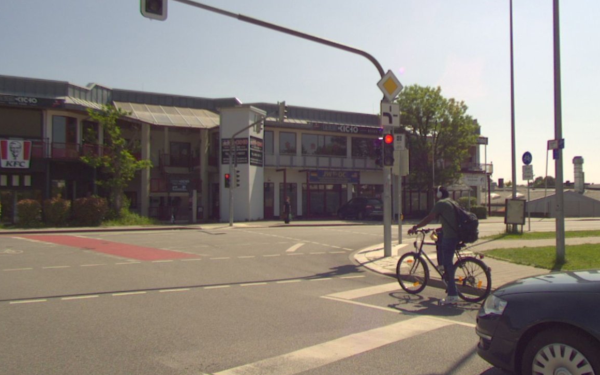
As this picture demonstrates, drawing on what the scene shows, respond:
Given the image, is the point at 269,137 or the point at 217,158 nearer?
the point at 217,158

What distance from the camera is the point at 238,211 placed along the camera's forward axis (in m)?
36.0

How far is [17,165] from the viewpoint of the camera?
31.7 meters

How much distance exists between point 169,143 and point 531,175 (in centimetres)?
3019

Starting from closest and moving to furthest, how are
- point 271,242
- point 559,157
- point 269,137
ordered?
point 559,157, point 271,242, point 269,137

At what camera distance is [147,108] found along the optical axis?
1550 inches

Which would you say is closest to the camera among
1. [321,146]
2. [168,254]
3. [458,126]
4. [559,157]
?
[559,157]

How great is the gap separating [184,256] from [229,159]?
1783 cm

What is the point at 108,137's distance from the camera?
129 ft

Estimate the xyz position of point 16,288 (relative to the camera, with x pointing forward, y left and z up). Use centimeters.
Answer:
(879, 450, -158)

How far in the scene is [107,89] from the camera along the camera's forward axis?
38076 millimetres

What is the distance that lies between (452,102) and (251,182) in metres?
17.8

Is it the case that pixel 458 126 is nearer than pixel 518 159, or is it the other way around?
pixel 518 159

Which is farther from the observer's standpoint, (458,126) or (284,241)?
(458,126)

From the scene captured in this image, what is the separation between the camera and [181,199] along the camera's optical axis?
1731 inches

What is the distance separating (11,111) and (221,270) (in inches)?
1087

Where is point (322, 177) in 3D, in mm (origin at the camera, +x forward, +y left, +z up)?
(40990, -1820, 753)

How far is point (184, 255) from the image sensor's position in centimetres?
1396

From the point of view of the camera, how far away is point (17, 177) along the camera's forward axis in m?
33.2

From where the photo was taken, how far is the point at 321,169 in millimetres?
40948

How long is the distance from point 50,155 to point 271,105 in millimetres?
15591

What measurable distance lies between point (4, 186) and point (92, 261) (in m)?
24.0

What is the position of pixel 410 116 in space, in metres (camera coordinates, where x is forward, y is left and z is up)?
(42.20, -9.23, 5.74)
